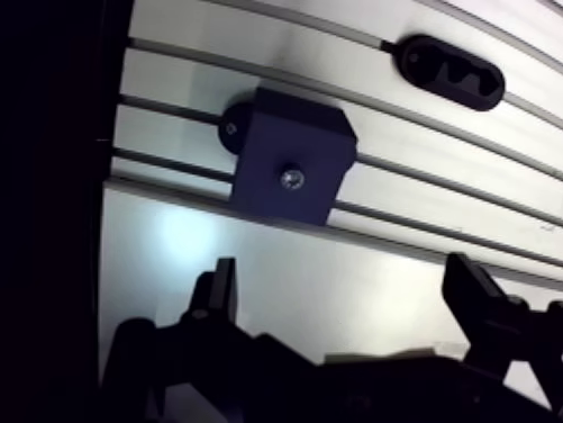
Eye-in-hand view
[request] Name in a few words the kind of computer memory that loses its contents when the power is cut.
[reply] Volatile memory, such as RAM
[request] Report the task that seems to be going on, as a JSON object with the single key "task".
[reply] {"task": "possibly moving the gripper toward the fixtures on the grooved surface"}
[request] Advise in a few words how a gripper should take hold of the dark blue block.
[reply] Grip it squarely by opposite sides.
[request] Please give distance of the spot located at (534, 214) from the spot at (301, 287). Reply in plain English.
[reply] About 269mm.
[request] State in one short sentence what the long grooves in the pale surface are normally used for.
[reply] Grooves like these are normally used for bolting or sliding fixtures into place.
